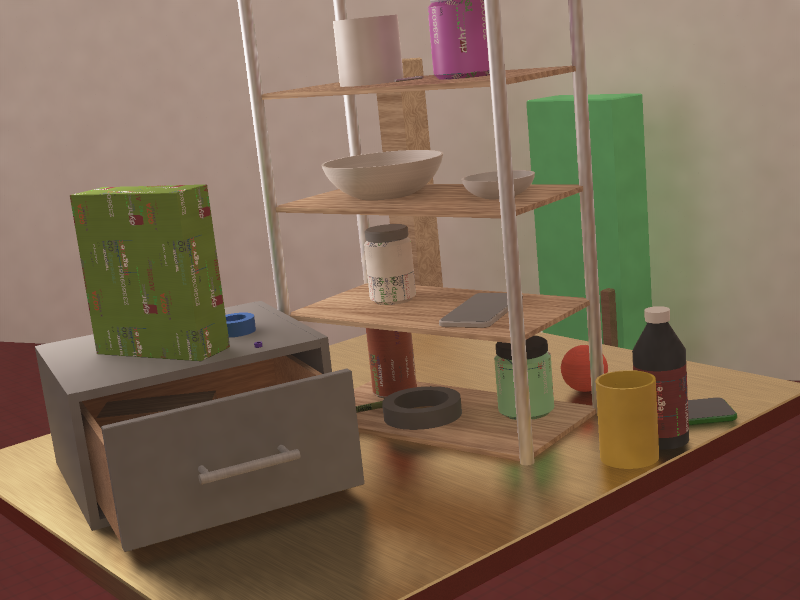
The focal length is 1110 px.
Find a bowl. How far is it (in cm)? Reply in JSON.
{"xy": [492, 187], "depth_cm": 135.9}
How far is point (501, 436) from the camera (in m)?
1.43
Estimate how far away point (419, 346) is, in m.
1.89
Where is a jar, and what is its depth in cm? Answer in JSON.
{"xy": [536, 378], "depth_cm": 146.0}
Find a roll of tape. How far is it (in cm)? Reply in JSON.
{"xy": [422, 417], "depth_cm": 147.9}
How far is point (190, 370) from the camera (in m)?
1.30
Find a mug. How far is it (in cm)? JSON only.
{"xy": [368, 50], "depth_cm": 142.0}
